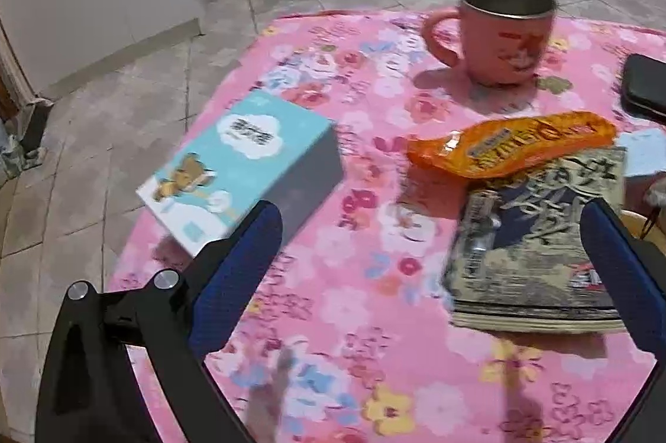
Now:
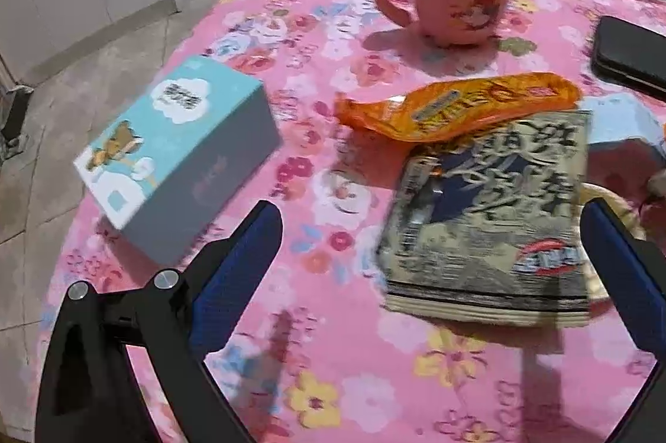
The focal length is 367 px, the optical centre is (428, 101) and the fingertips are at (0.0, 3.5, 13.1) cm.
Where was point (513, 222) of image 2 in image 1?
[566, 245]
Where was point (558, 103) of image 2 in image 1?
[598, 140]
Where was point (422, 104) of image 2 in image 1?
[475, 141]
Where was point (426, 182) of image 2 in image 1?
[489, 213]
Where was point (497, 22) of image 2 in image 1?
[538, 63]
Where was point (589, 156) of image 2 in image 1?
[627, 188]
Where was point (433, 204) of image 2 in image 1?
[495, 232]
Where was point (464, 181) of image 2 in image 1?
[521, 211]
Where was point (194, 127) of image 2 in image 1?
[271, 163]
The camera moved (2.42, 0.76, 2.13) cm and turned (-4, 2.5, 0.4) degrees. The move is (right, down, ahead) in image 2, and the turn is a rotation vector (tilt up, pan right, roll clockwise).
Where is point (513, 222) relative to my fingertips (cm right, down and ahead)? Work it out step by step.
Match in image 1: (566, 245)
Lens distortion: too large to triangulate
Estimated depth: about 14.3 cm
Right of the camera: about 3.5 cm
Down from the camera: about 5.0 cm
From the fingertips = (right, down, depth) - fingertips = (3.5, 5.0, 14.3) - (0.0, 3.5, 13.1) = (3.5, 1.5, 1.2) cm
Between the fingers? maybe
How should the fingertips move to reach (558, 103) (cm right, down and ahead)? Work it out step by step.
Match in image 1: (598, 140)
Lens distortion: too large to triangulate
Estimated depth: about 19.8 cm
Right of the camera: about 7.3 cm
Down from the camera: about 0.1 cm
From the fingertips = (right, down, depth) - fingertips = (7.3, 0.1, 19.8) - (0.0, 3.5, 13.1) = (7.3, -3.4, 6.7) cm
Between the fingers? no
